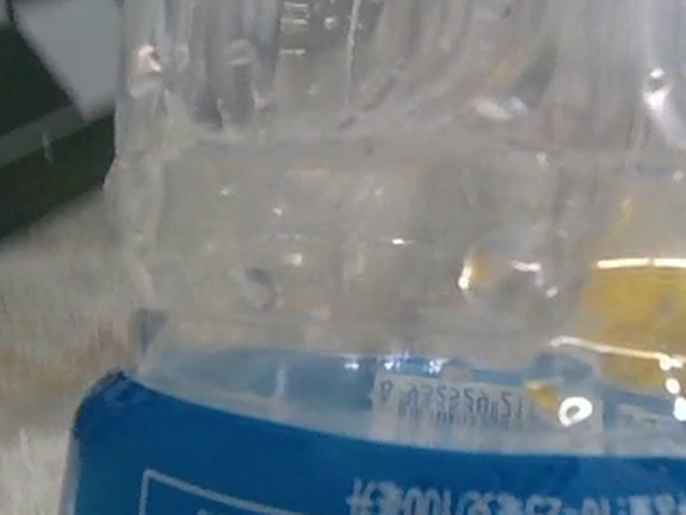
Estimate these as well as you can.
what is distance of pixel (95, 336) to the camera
30.3 cm
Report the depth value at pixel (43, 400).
28.5 cm
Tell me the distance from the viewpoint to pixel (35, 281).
29.8 cm
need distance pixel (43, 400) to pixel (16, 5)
13.2 cm
